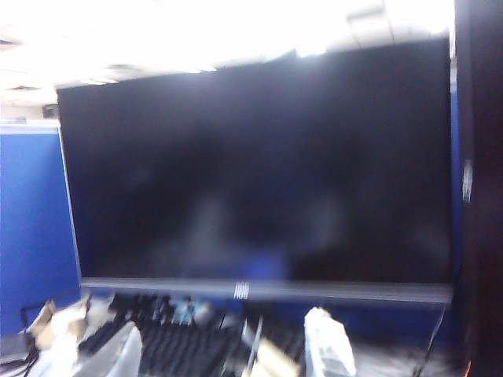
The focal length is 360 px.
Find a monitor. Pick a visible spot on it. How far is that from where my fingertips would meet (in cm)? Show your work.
Where the fingertips would meet: at (222, 326), depth ≈ 9.6 cm
Monitor: at (252, 172), depth ≈ 55.6 cm
Ahead = object depth - fingertip depth = 55.6 - 9.6 = 46.0 cm
Right of the fingertips ≈ 0.4 cm
Down from the fingertips ≈ -6.1 cm
Straight-line distance = √(ahead² + right² + down²) = √(46.0² + 0.4² + (-6.1)²) = 46.4 cm
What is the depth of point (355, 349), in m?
0.631
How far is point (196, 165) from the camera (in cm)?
57.6
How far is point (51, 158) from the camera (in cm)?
86.8
